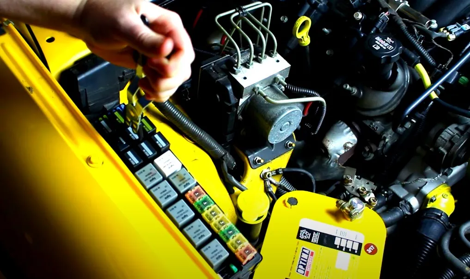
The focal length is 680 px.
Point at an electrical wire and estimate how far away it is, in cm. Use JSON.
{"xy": [297, 171], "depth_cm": 105.0}
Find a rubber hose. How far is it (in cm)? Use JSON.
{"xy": [195, 133], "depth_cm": 95.9}
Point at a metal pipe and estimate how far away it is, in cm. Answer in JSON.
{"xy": [289, 100], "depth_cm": 94.2}
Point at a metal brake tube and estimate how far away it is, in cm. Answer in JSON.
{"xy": [246, 38], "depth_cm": 95.5}
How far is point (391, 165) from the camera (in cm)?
113.7
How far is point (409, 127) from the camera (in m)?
1.077
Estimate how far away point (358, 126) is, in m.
1.097
